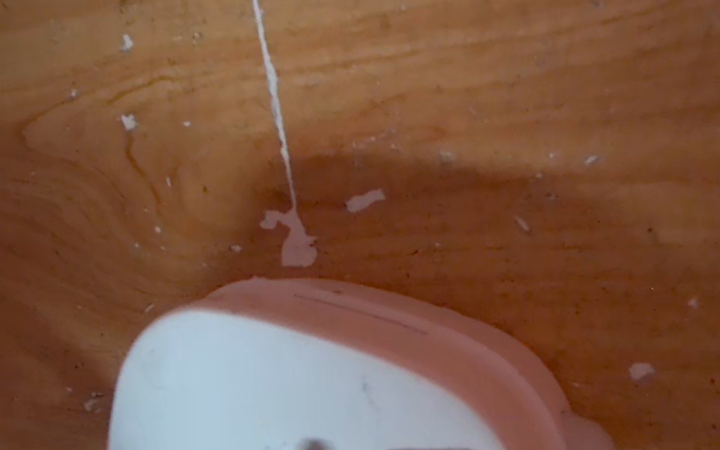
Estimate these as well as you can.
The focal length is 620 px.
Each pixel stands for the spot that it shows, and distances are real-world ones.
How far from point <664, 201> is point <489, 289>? 1.5 inches.
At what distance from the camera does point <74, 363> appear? 7.5 inches.
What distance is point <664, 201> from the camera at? 4.5 inches.
